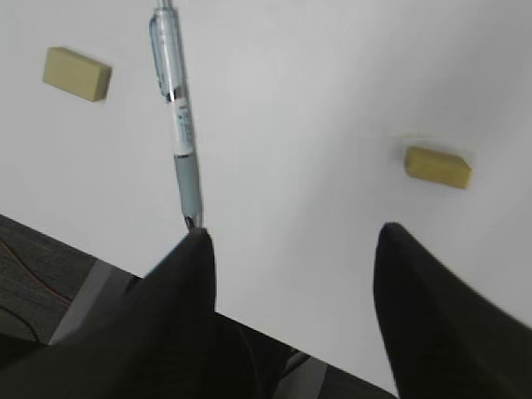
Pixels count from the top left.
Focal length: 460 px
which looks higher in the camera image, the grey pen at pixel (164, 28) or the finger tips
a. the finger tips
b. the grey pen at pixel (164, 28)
b. the grey pen at pixel (164, 28)

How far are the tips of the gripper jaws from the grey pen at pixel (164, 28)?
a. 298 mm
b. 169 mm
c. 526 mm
b. 169 mm

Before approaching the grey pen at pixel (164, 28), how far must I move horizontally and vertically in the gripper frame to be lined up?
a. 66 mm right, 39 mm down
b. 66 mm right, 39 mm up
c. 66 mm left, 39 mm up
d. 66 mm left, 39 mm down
c. 66 mm left, 39 mm up

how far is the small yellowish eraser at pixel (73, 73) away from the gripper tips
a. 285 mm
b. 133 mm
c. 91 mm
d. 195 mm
d. 195 mm

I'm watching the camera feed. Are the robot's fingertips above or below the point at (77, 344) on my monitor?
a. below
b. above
b. above

